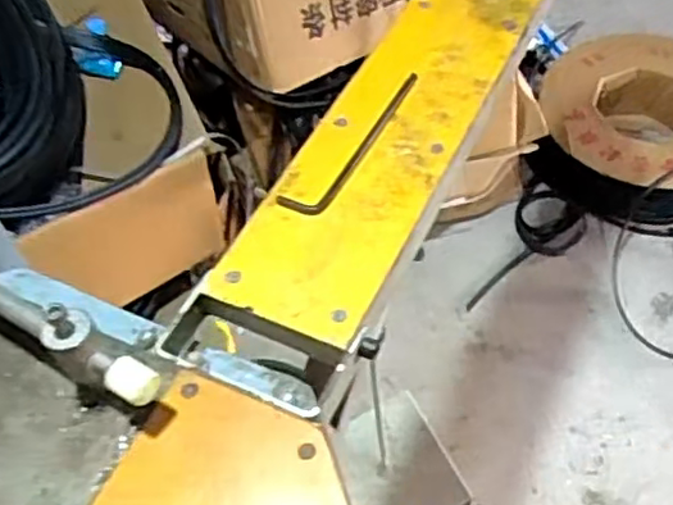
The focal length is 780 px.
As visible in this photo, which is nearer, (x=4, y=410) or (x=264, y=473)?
(x=264, y=473)

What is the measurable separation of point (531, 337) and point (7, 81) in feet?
3.414

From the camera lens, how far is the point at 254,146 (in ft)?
4.981

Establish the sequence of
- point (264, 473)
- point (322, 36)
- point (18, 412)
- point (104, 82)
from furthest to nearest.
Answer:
1. point (104, 82)
2. point (322, 36)
3. point (18, 412)
4. point (264, 473)

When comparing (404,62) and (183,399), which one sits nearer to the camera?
(183,399)

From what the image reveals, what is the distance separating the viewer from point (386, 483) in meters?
1.262

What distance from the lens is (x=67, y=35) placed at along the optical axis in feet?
4.692

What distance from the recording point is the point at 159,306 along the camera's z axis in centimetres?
160.5

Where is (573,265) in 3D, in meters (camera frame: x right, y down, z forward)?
(0.499, 0.028, 1.596)

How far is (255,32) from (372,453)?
69.6cm

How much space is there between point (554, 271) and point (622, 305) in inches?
6.06

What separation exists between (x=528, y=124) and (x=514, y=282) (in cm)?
33.0

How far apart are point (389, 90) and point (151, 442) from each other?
1.143 feet

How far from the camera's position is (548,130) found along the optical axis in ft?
5.189

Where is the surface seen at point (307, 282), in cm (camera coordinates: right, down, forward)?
(-1.9, 2.1, 57.7)

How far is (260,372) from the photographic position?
1.959ft

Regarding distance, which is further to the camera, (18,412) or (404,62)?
(404,62)

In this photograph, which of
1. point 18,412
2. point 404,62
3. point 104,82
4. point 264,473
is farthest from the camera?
point 104,82

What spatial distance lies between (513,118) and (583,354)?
49.7 cm

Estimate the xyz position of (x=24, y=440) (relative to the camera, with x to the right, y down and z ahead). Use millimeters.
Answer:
(-196, 119, 540)

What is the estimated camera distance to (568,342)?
1521 mm

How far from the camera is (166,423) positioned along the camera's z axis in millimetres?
526

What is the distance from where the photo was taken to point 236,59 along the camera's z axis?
1.265m
